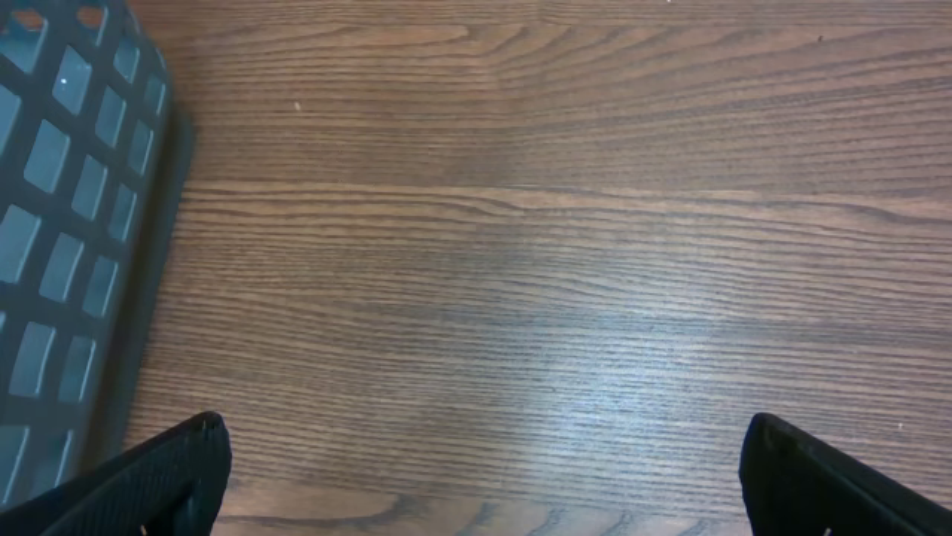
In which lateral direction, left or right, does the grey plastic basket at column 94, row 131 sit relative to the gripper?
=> left
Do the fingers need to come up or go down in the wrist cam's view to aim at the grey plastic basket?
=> up
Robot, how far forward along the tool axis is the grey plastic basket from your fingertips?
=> around 136 millimetres
